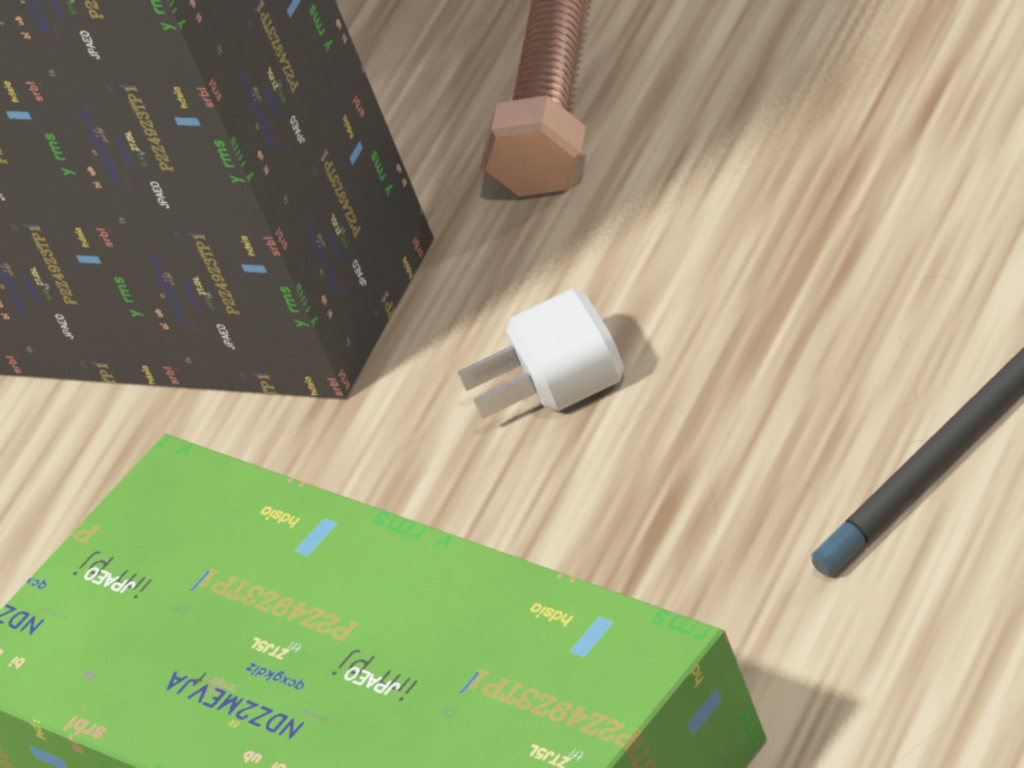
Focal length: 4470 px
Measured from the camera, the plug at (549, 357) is 114.0 cm away.
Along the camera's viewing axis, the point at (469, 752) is 101.5 cm out.
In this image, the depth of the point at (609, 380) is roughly 114.6 cm.
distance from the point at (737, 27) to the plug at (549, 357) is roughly 15.0 cm
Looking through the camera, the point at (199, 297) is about 117.1 cm away.
